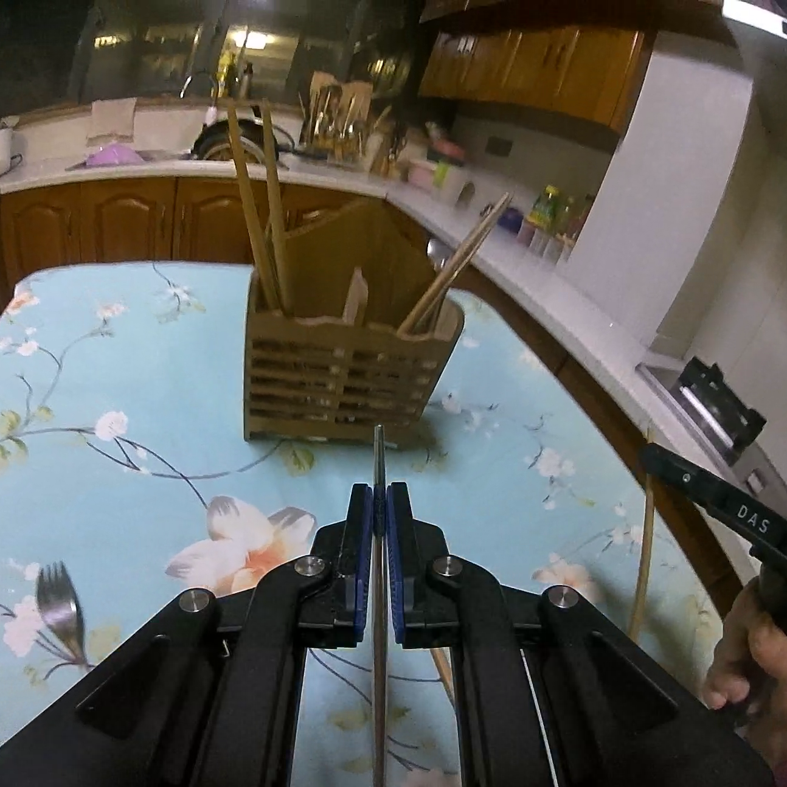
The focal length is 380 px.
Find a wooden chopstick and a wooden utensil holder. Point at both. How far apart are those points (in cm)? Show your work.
Wooden chopstick: at (266, 275), depth ≈ 20.9 cm
Wooden utensil holder: at (317, 377), depth ≈ 26.0 cm
Gap across the image ≈ 6.3 cm
Depth gap = 26.0 − 20.9 = 5.1 cm
Distance = √(gap across the image² + depth gap²) = √(6.3² + 5.1²) = 8.1 cm
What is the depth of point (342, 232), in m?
0.26
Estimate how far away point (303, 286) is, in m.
0.27
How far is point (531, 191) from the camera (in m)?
1.21
